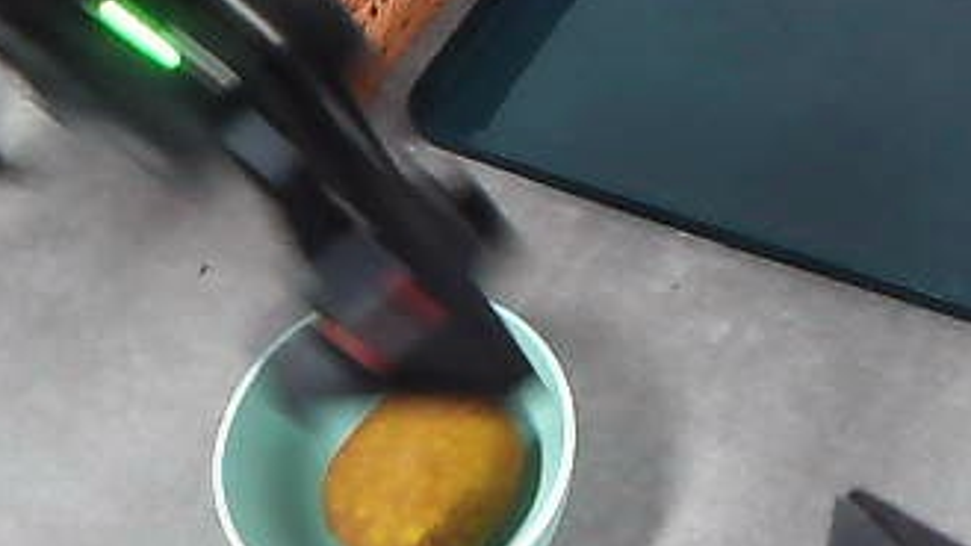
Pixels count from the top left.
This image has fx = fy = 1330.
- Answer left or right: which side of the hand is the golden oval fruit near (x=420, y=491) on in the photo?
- right
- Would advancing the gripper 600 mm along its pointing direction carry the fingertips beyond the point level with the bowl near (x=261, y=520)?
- yes
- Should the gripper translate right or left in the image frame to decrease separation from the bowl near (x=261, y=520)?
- left
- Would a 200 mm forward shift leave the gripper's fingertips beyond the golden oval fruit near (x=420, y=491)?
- no
